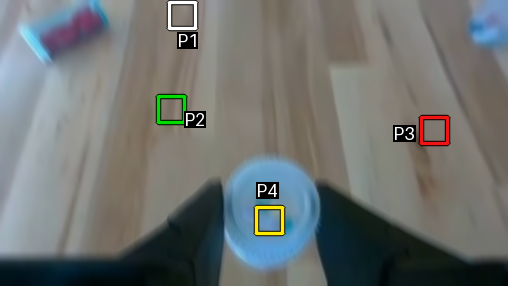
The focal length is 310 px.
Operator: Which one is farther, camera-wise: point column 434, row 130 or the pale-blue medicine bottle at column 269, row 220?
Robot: Point column 434, row 130.
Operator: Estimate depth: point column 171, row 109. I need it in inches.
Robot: About 9.0 inches.
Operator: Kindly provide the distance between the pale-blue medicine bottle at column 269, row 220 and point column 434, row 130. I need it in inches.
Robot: About 6.8 inches.
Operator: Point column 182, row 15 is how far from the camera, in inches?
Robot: About 10.7 inches.
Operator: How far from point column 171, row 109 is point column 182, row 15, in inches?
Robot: About 3.9 inches.
